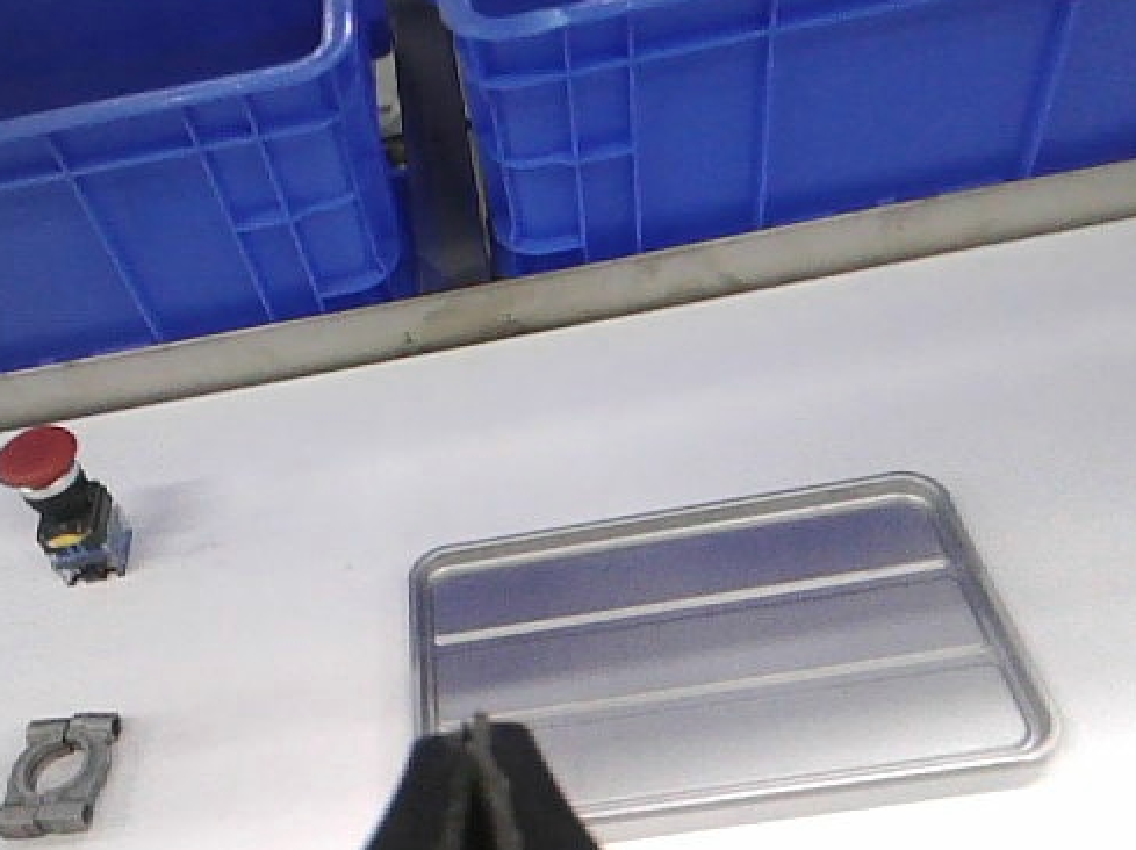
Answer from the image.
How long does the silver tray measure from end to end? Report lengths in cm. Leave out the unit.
23.0
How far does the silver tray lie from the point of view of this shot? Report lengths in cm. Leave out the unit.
45.8
